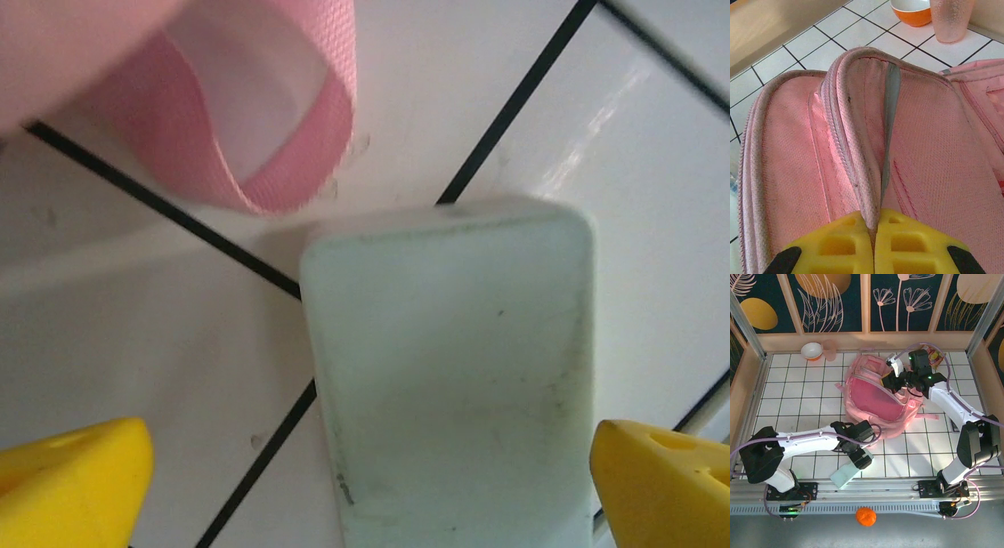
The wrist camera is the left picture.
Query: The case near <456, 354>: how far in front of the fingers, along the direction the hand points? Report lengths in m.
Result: 0.013 m.
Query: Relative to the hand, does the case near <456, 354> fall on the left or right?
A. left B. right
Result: B
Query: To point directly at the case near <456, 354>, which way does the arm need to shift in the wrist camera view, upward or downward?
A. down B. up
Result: B
